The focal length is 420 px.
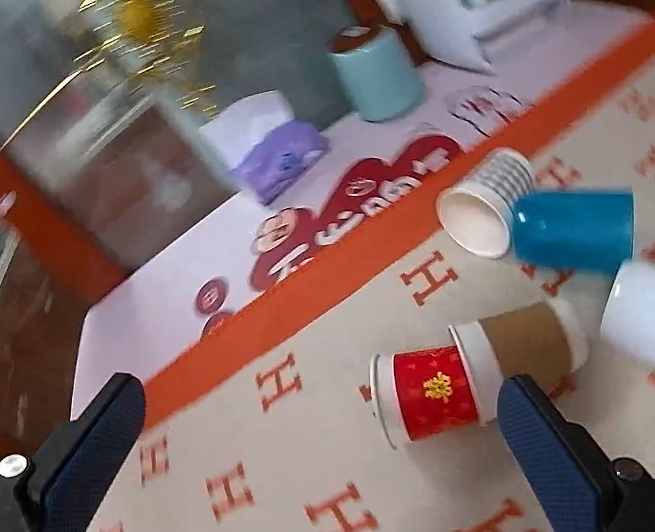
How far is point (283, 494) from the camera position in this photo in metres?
0.307

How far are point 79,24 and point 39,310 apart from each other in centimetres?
60.0

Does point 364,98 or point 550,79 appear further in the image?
point 364,98

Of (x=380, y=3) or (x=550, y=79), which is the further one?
(x=380, y=3)

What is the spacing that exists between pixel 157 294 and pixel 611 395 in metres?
0.587

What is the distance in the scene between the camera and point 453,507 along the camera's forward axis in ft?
0.800

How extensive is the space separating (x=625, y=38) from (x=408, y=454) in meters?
0.654

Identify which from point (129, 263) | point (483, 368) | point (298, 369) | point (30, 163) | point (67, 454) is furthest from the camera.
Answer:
point (129, 263)

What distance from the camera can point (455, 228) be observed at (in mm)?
372

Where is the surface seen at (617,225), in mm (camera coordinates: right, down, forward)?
(211, -29, 251)

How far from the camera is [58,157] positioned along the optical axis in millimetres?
556

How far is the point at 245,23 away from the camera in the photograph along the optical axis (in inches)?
22.31

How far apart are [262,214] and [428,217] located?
0.258 m

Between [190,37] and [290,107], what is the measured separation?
20.8 cm

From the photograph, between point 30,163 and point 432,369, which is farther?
point 30,163

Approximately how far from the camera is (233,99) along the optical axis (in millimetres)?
630

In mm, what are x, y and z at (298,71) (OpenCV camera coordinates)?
(-47, -323, 642)

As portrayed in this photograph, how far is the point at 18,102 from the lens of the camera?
47.8 centimetres

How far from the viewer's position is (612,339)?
234 millimetres

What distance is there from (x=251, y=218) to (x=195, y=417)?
11.90 inches

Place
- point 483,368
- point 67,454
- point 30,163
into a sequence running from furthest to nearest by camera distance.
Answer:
1. point 30,163
2. point 483,368
3. point 67,454

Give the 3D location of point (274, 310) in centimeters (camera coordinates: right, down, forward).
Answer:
(-5.7, 4.9, 45.2)

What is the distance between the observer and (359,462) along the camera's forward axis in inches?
11.78
